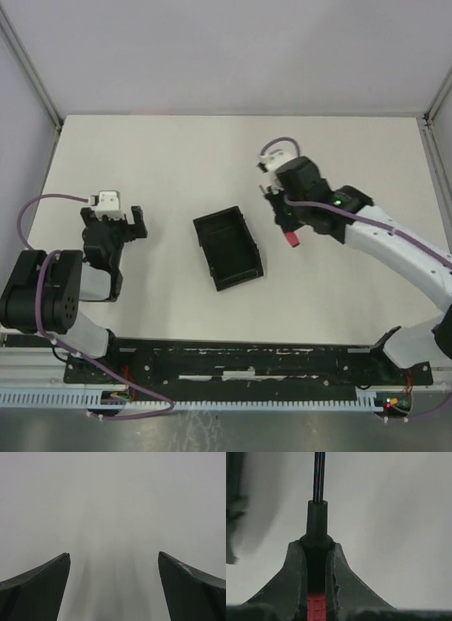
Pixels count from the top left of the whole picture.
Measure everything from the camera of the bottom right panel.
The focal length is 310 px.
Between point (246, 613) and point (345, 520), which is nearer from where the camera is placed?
point (246, 613)

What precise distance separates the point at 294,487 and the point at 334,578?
21.8 cm

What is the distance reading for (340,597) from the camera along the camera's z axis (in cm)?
8.4

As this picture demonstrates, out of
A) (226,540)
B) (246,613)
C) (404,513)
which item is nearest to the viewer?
(246,613)

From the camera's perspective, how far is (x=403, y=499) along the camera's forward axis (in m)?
0.32

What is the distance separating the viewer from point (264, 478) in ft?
0.98

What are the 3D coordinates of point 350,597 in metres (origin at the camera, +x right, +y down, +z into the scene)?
(0.003, 0.016, 0.084)

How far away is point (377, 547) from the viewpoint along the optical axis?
323 millimetres

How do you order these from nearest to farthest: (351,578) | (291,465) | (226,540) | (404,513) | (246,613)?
(246,613) < (351,578) < (226,540) < (291,465) < (404,513)

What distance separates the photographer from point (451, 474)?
313 mm

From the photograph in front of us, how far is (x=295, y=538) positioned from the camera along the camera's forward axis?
314 millimetres

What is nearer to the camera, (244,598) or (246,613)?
(246,613)

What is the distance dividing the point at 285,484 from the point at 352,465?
6.9 centimetres

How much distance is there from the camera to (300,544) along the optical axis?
0.14 m

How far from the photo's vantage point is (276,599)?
0.269 ft

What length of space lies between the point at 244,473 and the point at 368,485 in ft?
0.41

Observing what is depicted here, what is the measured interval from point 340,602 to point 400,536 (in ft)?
0.83

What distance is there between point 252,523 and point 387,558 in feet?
0.47

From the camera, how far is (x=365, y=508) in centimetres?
31.3

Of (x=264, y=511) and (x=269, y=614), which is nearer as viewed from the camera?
(x=269, y=614)

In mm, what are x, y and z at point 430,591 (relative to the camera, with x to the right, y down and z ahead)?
(97, 58, 339)

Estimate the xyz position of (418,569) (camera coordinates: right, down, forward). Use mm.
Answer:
(83, 34, 333)

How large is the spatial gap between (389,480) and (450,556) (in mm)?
104
